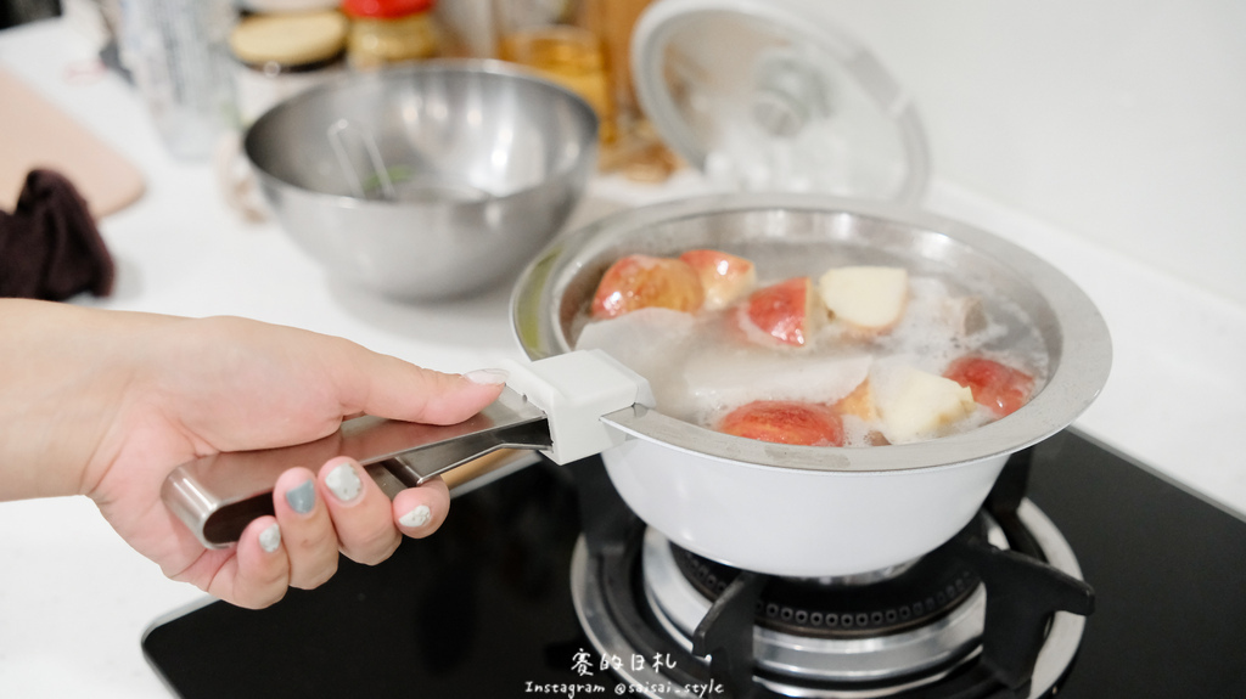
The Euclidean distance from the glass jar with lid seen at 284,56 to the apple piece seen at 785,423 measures 54.1cm.
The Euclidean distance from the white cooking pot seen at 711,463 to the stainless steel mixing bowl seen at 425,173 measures 45.0cm.
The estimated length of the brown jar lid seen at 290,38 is 8.2cm.
